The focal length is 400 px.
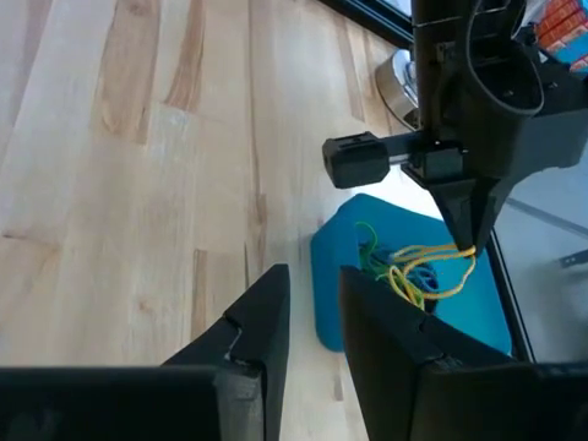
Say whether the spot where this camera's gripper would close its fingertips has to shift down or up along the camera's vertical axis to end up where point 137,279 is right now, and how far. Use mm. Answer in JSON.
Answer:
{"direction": "down", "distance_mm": 22}

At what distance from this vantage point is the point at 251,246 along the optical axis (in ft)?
1.095

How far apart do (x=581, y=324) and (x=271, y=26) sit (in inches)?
109.56

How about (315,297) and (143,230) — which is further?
(315,297)

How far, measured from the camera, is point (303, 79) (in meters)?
0.471

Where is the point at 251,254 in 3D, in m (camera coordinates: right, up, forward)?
(-0.035, -0.028, 0.331)

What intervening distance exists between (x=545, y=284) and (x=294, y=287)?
2565mm

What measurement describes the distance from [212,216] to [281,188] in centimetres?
8.3

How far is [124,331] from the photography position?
0.251 metres

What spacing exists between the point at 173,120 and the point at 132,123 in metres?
0.036

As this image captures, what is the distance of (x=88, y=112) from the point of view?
298 millimetres

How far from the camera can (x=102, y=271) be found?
0.258m

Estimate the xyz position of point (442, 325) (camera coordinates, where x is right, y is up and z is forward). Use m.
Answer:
(0.027, -0.019, 0.074)

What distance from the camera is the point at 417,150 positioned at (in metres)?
0.246

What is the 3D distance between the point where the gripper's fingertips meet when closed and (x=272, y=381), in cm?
4.7

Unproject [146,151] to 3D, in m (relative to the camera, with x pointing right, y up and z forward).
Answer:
(-0.117, 0.055, 0.313)

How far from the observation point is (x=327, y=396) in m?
0.318

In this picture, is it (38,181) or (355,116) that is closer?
(38,181)

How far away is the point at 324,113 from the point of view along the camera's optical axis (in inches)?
18.41

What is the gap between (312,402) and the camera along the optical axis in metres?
0.308

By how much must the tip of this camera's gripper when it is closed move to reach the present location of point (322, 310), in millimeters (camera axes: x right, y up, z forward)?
(16, -57, 226)

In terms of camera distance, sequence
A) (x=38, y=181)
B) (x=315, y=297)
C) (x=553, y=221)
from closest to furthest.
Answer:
1. (x=38, y=181)
2. (x=315, y=297)
3. (x=553, y=221)

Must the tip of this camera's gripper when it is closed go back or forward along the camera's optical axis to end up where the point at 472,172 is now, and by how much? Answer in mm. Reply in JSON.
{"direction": "forward", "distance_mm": 132}

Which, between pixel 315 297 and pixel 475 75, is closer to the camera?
pixel 475 75

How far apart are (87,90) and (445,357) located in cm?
32.8

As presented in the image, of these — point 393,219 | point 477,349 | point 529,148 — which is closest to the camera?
point 477,349

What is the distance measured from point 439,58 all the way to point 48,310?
0.878 ft
